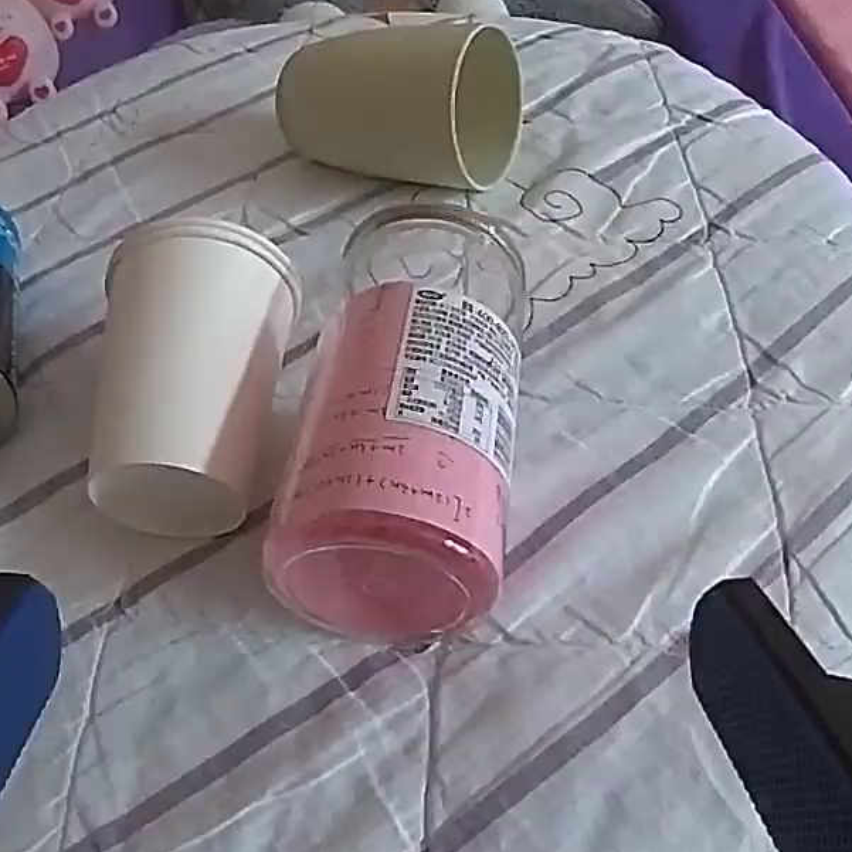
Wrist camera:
Measured in real life, the narrower of the printed label near (460, 352) and the sage-green plastic cup near (421, 102) is the printed label.
Pushing the sage-green plastic cup near (421, 102) to the pink jar near (389, 506) moves it, in depth from the camera, closer
The sage-green plastic cup near (421, 102), when compared with the white paper cup near (200, 295) in the photo, sits on the right.
In the image, the printed label near (460, 352) is, relative to the white paper cup near (200, 295), on the right.
Which way the white paper cup near (200, 295) moves to reach the pink jar near (389, 506), left or right in the image: right.
